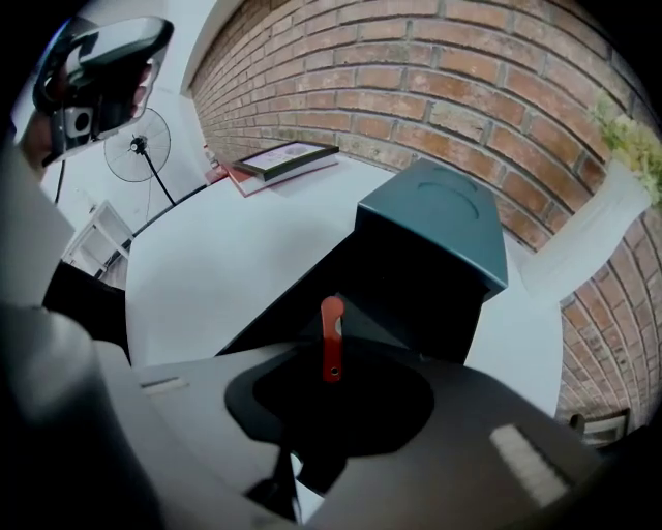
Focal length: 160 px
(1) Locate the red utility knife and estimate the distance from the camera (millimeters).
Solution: (331, 340), 99 mm
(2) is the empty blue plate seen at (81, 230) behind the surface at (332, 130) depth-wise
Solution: Can't see any empty blue plate
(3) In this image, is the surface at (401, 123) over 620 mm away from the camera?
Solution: Nope
